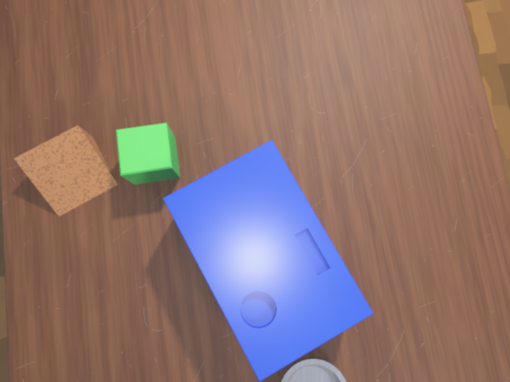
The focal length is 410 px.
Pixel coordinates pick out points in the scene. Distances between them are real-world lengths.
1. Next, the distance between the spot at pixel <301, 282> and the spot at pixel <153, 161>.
17 cm
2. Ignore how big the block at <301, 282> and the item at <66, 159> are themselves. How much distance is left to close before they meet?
7 cm
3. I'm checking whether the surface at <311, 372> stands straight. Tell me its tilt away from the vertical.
90°
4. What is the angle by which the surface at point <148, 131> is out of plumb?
90°
